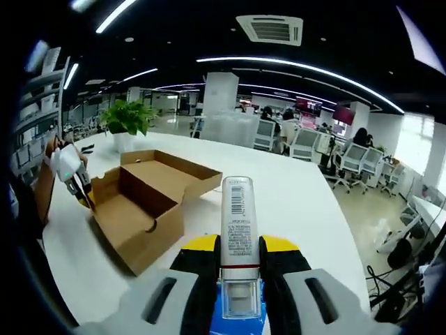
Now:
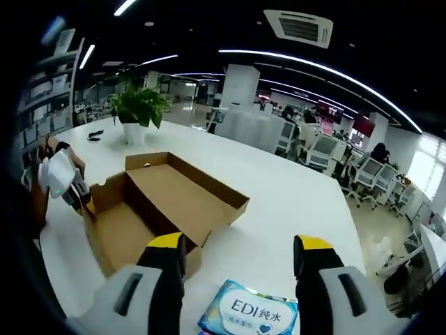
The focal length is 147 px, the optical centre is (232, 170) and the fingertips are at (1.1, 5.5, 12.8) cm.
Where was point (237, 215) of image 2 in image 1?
[211, 186]
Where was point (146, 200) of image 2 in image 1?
[141, 183]
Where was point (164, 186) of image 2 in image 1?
[153, 173]
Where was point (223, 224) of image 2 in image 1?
[198, 190]
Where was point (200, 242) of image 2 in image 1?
[179, 200]
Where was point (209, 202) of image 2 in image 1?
[188, 180]
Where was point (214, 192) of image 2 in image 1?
[192, 174]
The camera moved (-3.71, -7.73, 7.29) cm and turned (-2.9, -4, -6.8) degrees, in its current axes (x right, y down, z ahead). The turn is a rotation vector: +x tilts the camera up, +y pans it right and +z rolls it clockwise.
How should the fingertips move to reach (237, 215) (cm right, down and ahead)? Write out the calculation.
Match in image 1: (211, 186)
Lens distortion: small
Corrected for the turn = (211, 186) rotated by (2.9, 4, 6.8) degrees = (220, 176)
Disparity in y = 176 − 215 = -39 px
Pixels from centre = 176 − 170 = 6 px
Depth = (focal length × move down − pixels from centre × move ahead) ÷ disparity = (147 × (-7.73) − 6 × 7.29) ÷ (-39) = (-1136.31 − 43.74) ÷ (-39) = -1180.05 ÷ (-39) = 30.3 cm
Right of the camera = (x − centre x) × depth ÷ focal length = (237 − 232) × 30.3 ÷ 147 = 1.0 cm
Down from the camera = (y − centre y) × depth ÷ focal length = (215 − 170) × 30.3 ÷ 147 = 9.3 cm
Offset = (right, down, depth) − fingertips = (1.0, 9.3, 30.3) − (1.1, 5.5, 12.8) = (-0.1, 3.8, 17.5) cm
Between the fingers? no
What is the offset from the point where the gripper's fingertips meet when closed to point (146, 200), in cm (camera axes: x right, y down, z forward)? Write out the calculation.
Match in image 1: (141, 183)
Lens distortion: too large to triangulate
Depth ≈ 26.9 cm
Right of the camera ≈ -18.3 cm
Down from the camera ≈ 6.3 cm
Offset = (right, down, depth) − fingertips = (-18.3, 6.3, 26.9) − (1.1, 5.5, 12.8) = (-19.4, 0.8, 14.1) cm
Between the fingers? no
